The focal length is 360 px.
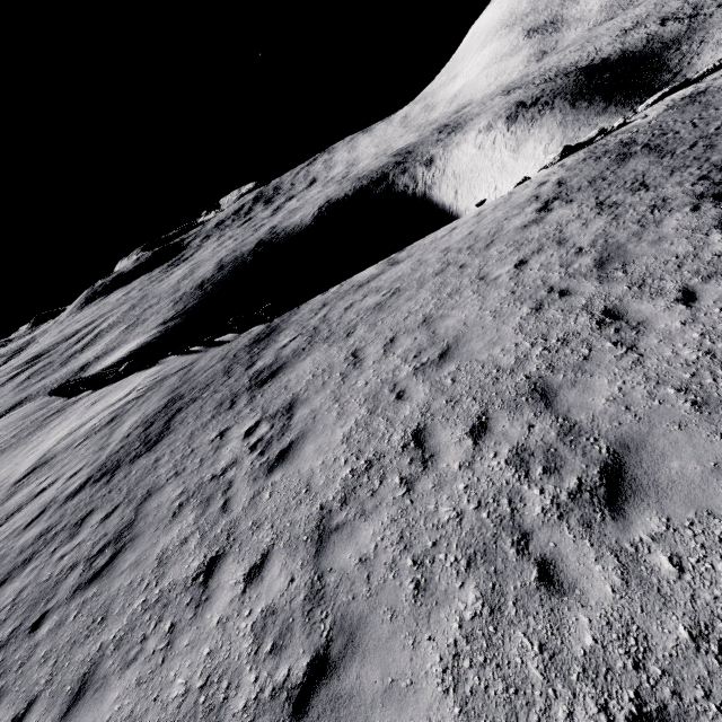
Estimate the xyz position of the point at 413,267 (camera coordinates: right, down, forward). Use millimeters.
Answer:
(1927, -3418, 13258)

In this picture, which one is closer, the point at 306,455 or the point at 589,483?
the point at 589,483

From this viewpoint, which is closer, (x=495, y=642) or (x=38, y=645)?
(x=495, y=642)

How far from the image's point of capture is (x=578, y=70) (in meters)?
77.1

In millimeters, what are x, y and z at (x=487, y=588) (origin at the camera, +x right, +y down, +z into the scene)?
(1387, 2484, 3945)

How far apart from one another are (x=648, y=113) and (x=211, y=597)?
24305mm

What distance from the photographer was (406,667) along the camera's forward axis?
3713mm

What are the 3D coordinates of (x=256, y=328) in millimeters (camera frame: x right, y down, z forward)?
(-5194, -1600, 17969)

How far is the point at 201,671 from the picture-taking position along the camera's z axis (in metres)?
4.68

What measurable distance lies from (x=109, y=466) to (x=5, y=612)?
424 centimetres

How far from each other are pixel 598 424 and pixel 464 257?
8.12 metres

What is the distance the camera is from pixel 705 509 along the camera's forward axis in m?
3.62

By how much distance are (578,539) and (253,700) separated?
4.08 metres

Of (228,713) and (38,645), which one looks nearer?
(228,713)

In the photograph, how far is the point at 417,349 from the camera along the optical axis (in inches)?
337

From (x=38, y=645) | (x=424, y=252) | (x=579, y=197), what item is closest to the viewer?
(x=38, y=645)

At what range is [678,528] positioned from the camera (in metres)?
3.60

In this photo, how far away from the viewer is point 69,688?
5398 mm

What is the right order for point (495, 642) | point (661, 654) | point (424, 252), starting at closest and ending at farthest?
point (661, 654)
point (495, 642)
point (424, 252)

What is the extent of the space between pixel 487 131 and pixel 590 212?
82.4 meters

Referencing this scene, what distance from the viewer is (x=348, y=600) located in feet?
14.9

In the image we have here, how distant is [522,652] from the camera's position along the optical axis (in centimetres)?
339

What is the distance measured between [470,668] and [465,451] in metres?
2.65
